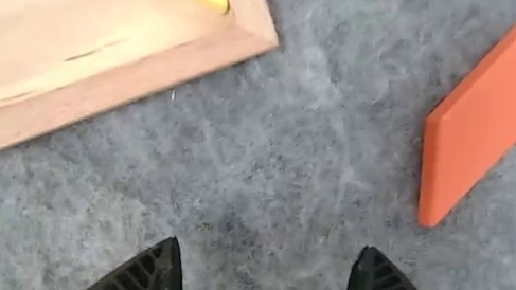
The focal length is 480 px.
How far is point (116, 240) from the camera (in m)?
0.147
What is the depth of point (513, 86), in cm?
15.3
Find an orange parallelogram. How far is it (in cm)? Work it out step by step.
Position in the image: (482, 122)
Edges: (451, 91), (511, 147)
Span in the image = √((511 − 451)² + (147 − 91)²) = 82 px
True span ≈ 2.8 cm
Distance = focal length × true span ÷ span in the image = 480 × 2.8 ÷ 82 = 16.4 cm
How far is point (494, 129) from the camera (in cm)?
15.4
